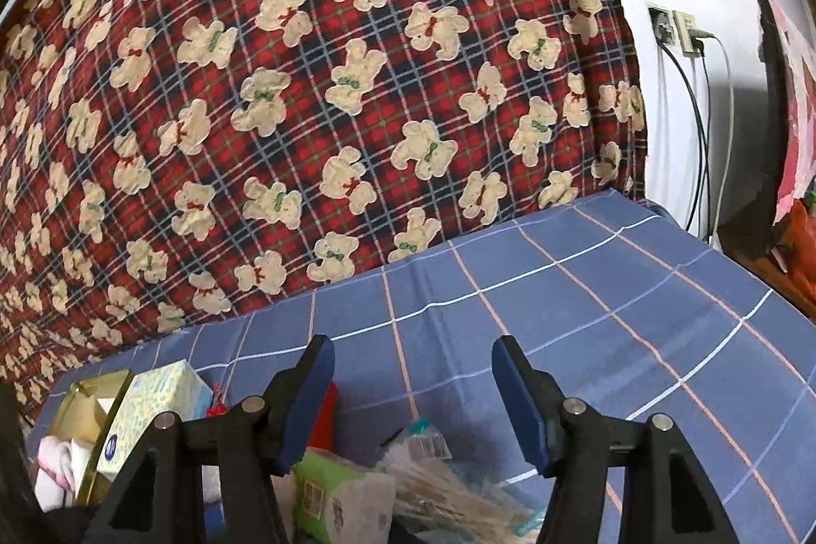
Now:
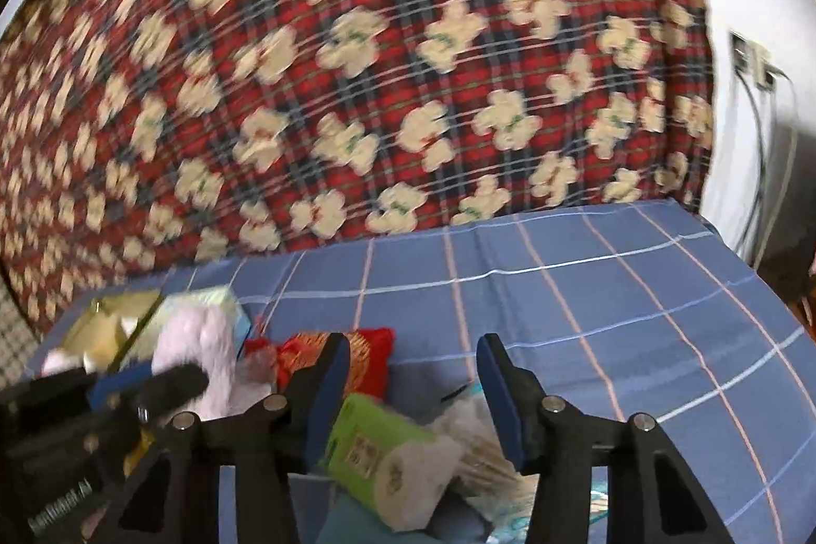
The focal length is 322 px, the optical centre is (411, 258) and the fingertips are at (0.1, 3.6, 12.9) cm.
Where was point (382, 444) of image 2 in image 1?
[326, 488]
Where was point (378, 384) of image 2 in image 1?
[325, 436]
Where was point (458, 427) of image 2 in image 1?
[395, 470]
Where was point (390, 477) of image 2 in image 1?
[334, 515]
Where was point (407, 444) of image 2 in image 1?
[347, 483]
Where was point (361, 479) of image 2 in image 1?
[315, 521]
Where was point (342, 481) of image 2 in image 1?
[302, 525]
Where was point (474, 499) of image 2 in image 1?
[422, 534]
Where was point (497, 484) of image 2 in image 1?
[440, 519]
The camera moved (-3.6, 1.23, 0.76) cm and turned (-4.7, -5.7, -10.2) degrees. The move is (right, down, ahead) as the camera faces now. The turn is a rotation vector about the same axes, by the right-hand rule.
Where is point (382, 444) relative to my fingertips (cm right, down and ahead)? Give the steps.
In image 1: (326, 488)
Lens distortion: too large to triangulate
Estimated depth ≈ 12.8 cm
Right of the camera ≈ -1.3 cm
Down from the camera ≈ 8.5 cm
Offset = (right, down, depth) - fingertips = (-1.3, 8.5, 12.8) - (0.1, 3.6, 12.9) = (-1.4, 4.9, -0.1) cm
Between the fingers? no
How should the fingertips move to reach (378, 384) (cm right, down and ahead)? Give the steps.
In image 1: (325, 436)
Lens distortion: too large to triangulate
Estimated depth ≈ 19.5 cm
Right of the camera ≈ -2.1 cm
Down from the camera ≈ 8.2 cm
Offset = (right, down, depth) - fingertips = (-2.1, 8.2, 19.5) - (0.1, 3.6, 12.9) = (-2.2, 4.6, 6.6) cm
Between the fingers? no
